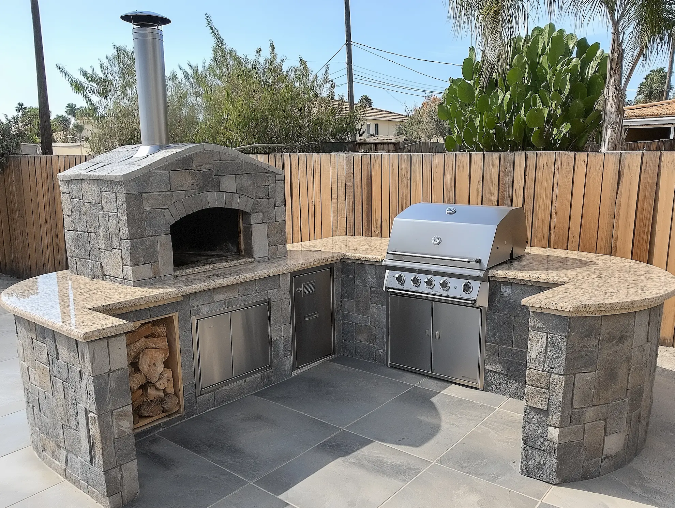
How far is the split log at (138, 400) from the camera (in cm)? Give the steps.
Endpoints: (143, 388), (133, 410)
True size ≈ 16.1 cm
Apparent size = √((143 - 133)² + (410 - 388)²) = 24 px
Focal length ≈ 520 px
Depth = focal length · true size / apparent size = 520 · 16.1 / 24 = 348.8 cm
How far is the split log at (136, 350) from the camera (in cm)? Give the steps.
Endpoints: (127, 359), (147, 340)
True size ≈ 18.3 cm
Apparent size = √((147 - 127)² + (359 - 340)²) = 28 px
Depth = focal length · true size / apparent size = 520 · 18.3 / 28 = 339.9 cm
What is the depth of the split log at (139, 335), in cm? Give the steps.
Endpoints: (125, 339), (152, 325)
True size ≈ 20.2 cm
Apparent size = √((152 - 125)² + (339 - 325)²) = 30 px
Depth = focal length · true size / apparent size = 520 · 20.2 / 30 = 350.1 cm
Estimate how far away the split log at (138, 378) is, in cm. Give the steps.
Endpoints: (130, 364), (132, 392)
True size ≈ 18.3 cm
Apparent size = √((132 - 130)² + (392 - 364)²) = 28 px
Depth = focal length · true size / apparent size = 520 · 18.3 / 28 = 339.9 cm
